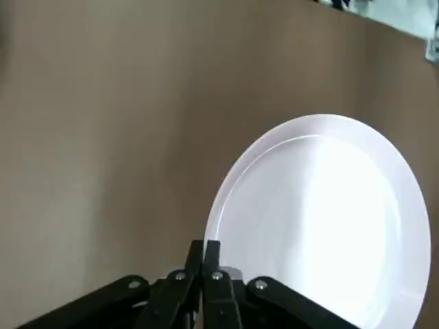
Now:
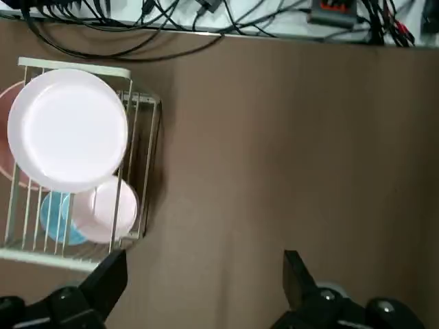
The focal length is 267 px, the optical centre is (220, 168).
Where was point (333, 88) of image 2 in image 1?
[262, 45]
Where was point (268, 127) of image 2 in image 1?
[173, 87]
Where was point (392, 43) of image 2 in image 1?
[328, 2]
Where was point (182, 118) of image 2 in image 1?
[27, 53]
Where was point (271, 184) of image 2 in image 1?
[175, 169]
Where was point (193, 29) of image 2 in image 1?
out of view
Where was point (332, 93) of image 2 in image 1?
[260, 51]
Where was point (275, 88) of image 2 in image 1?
[185, 31]
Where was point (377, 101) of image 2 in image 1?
[310, 71]
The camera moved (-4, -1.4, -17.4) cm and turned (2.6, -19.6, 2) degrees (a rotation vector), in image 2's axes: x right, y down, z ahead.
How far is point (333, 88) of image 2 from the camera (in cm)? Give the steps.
In image 1: (262, 45)
Lens distortion: small
Corrected for the turn = (262, 45) rotated by (-2.6, 19.6, -2) degrees = (358, 43)
Parallax in y = 43 - 88 = -45 px
Pixels from centre = 43 - 168 = -125 px
Depth = (focal length × move down - pixels from centre × move ahead) / parallax = (267 × (-1.4) - (-125) × (-17.4)) / (-45) = (-373.8 - 2175) / (-45) = -2548.8 / (-45) = 56.6 cm
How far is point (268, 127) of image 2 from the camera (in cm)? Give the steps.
In image 1: (173, 87)
Lens distortion: small
Corrected for the turn = (173, 87) rotated by (-2.6, 19.6, -2) degrees = (263, 100)
Parallax in y = 100 - 127 = -27 px
Pixels from centre = 100 - 168 = -68 px
Depth = (focal length × move down - pixels from centre × move ahead) / parallax = (267 × (-1.4) - (-68) × (-17.4)) / (-27) = (-373.8 - 1183.2) / (-27) = -1557 / (-27) = 57.7 cm
